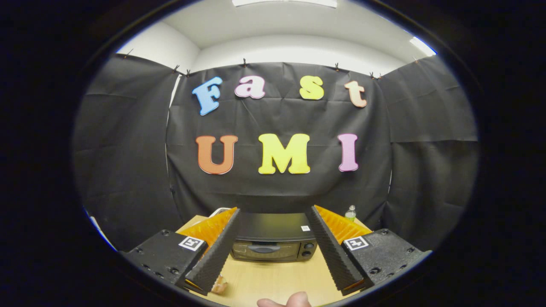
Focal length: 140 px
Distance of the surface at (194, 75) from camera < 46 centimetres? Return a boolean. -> False
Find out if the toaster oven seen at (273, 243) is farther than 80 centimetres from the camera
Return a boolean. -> False
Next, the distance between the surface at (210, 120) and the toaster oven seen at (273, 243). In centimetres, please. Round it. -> 94 centimetres.
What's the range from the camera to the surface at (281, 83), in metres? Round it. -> 0.89 metres.
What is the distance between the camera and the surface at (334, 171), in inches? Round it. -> 33 inches.
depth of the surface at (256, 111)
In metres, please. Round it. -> 0.89 metres.
